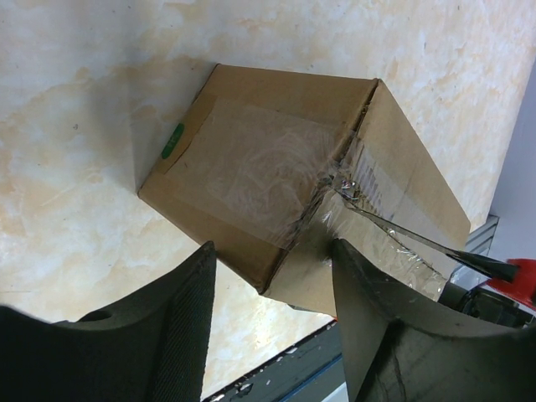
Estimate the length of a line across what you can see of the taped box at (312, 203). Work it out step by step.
Real span ~ 9.1 cm
Opposite edges: (257, 289), (387, 89)
Span in the image = sqrt((387 - 257)**2 + (289 - 89)**2) = 239 px
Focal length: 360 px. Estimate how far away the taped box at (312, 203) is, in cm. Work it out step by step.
Distance = focal length * real span / span in the image = 360 * 9.1 / 239 = 13.7 cm
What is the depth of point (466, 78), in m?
0.451
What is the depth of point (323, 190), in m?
0.132
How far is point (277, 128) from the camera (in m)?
0.157
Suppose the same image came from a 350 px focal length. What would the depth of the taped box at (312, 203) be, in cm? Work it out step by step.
Distance = focal length * real span / span in the image = 350 * 9.1 / 239 = 13.3 cm
